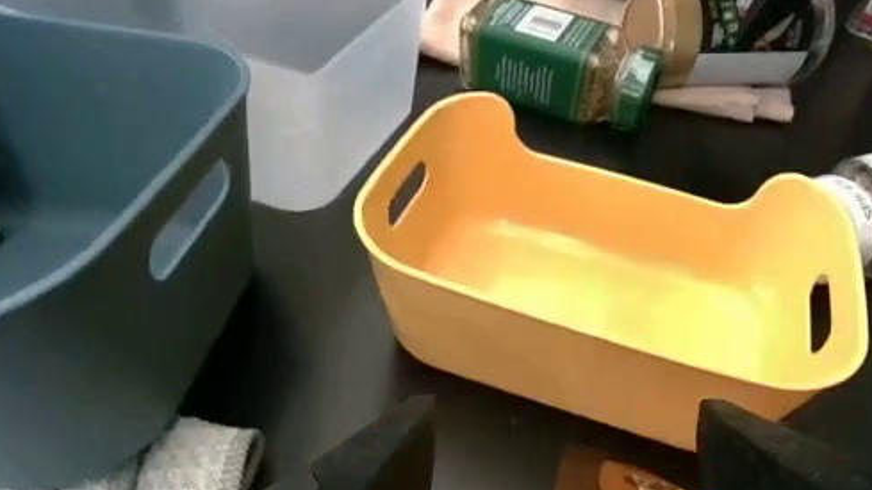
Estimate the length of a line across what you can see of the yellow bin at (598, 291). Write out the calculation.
Real span ≈ 15.2 cm
Opposite edges: (356, 211), (866, 344)
Span in pixels = √((866 − 356)² + (344 − 211)²) = 527 px
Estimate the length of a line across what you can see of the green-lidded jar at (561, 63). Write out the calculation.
Real span ≈ 10.8 cm
Opposite edges: (461, 33), (654, 91)
Span in pixels = √((654 − 461)² + (91 − 33)²) = 202 px
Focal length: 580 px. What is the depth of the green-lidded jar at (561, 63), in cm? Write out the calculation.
Depth = focal length × real span ÷ span in pixels = 580 × 10.8 ÷ 202 = 31.0 cm
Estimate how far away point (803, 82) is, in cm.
38.3
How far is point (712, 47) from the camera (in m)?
0.325
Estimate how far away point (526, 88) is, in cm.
31.7
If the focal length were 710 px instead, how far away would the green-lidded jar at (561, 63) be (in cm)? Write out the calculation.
Depth = focal length × real span ÷ span in pixels = 710 × 10.8 ÷ 202 = 38.0 cm
